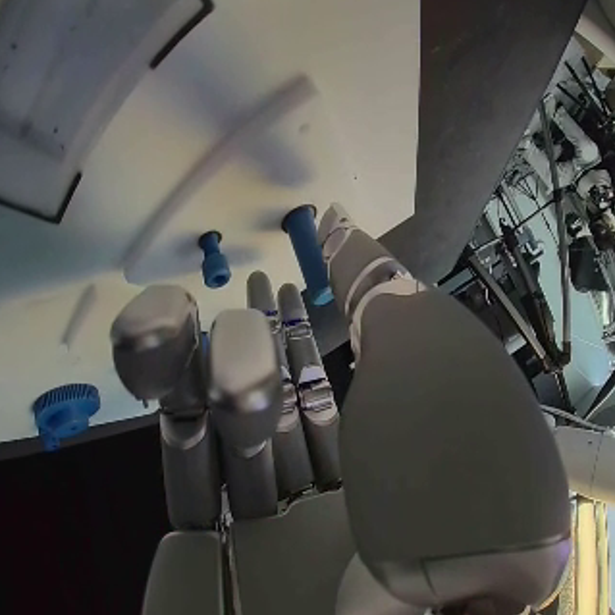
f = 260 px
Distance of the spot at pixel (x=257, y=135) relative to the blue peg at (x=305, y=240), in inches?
2.0in
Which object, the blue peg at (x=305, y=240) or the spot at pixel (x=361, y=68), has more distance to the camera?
the blue peg at (x=305, y=240)
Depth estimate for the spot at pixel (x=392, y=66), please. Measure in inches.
3.6in
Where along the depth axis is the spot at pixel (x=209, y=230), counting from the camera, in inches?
4.9in
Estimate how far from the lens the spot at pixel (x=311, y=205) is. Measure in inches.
5.8in
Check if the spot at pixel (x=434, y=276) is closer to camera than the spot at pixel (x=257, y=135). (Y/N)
N
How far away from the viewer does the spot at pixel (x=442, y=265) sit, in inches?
19.0in
